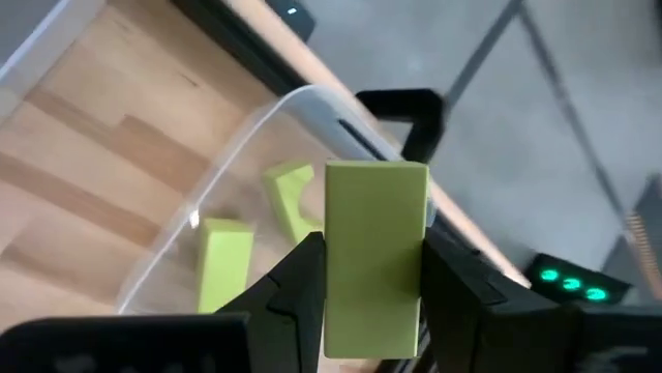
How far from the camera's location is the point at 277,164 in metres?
0.27

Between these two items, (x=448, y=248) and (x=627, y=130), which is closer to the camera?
(x=448, y=248)

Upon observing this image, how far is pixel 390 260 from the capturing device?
96 millimetres

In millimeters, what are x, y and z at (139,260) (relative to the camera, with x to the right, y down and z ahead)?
(-139, 51, 233)

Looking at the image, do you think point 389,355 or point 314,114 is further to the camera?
point 314,114

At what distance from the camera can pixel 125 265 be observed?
22.9cm

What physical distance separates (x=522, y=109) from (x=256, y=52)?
1.85m

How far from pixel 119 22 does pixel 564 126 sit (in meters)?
2.29

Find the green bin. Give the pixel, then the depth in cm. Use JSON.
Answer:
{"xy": [197, 197], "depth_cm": 24.2}

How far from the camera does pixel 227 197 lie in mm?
252

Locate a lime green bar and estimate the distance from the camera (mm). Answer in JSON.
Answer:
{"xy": [374, 254], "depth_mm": 96}

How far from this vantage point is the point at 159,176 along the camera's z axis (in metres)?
0.23

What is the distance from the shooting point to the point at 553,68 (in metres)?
1.81

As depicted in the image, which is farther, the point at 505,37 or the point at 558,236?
the point at 558,236

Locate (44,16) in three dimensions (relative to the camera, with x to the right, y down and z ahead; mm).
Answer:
(-111, -64, 125)

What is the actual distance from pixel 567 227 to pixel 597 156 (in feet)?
1.68

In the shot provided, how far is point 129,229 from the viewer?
22.6cm

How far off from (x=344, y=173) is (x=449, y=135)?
4.996 ft

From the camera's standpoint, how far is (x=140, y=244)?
0.23 meters
